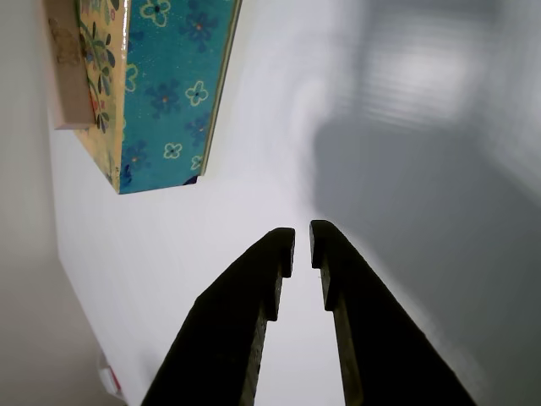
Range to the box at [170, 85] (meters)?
Around 0.179 meters.
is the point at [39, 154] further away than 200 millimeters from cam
Yes.
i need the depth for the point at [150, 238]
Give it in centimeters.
Around 28.9 centimeters.
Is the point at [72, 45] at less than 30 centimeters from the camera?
Yes.
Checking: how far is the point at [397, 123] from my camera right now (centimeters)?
Around 14.3 centimeters.
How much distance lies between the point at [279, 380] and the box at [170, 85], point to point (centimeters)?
Around 14.2 centimeters.
